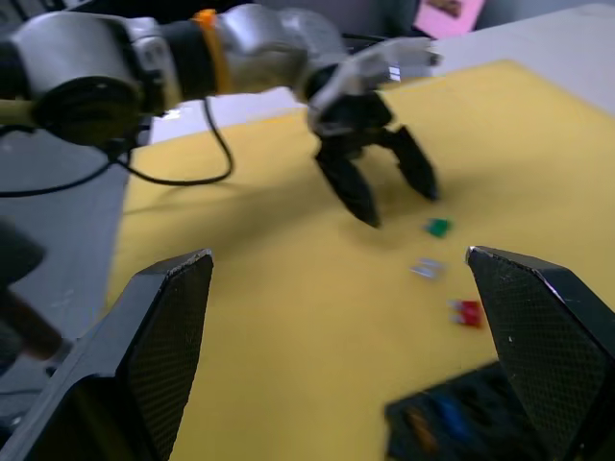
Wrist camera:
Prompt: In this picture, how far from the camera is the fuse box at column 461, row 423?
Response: 18.2 cm

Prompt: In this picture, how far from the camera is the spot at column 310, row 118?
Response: 31.9 cm

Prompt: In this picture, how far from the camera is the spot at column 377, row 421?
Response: 20.9 cm

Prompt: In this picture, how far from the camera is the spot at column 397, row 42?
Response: 27.2 cm

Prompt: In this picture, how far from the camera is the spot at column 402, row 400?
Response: 19.8 cm

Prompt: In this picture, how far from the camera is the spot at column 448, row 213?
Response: 32.3 cm

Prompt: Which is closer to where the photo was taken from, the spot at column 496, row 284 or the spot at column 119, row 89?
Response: the spot at column 496, row 284

